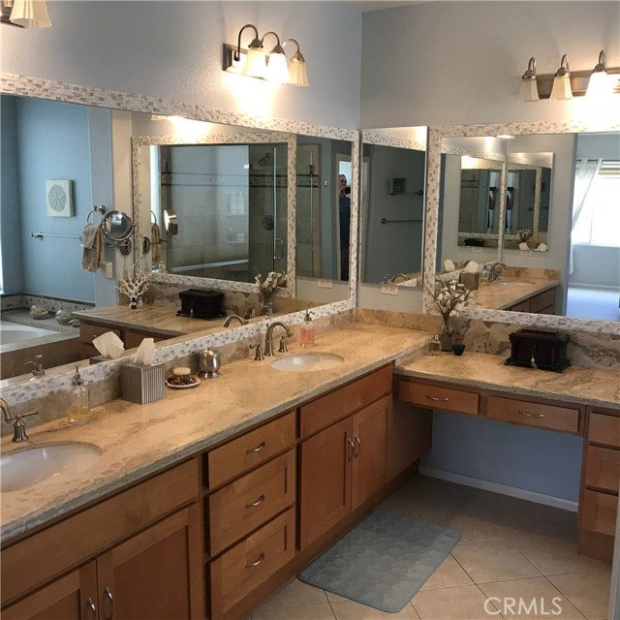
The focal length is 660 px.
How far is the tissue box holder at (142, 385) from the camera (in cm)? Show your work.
Endpoints: (118, 383), (165, 383)
Actual size ≈ 16.7 cm
Size in pixels = 165 - 118 = 47 px
Distance = focal length * actual size / size in pixels = 660 * 16.7 / 47 = 234.5 cm
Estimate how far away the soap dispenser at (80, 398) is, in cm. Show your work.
Endpoints: (77, 364), (77, 424)
Actual size ≈ 19.9 cm
Size in pixels = 424 - 364 = 60 px
Distance = focal length * actual size / size in pixels = 660 * 19.9 / 60 = 218.9 cm
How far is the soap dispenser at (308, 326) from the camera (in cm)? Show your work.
Endpoints: (307, 309), (307, 347)
Actual size ≈ 19.2 cm
Size in pixels = 347 - 309 = 38 px
Distance = focal length * actual size / size in pixels = 660 * 19.2 / 38 = 333.5 cm
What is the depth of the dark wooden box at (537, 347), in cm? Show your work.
Endpoints: (510, 345), (568, 353)
Actual size ≈ 28.2 cm
Size in pixels = sqrt((568 - 510)^2 + (353 - 345)^2) = 59 px
Distance = focal length * actual size / size in pixels = 660 * 28.2 / 59 = 315.5 cm
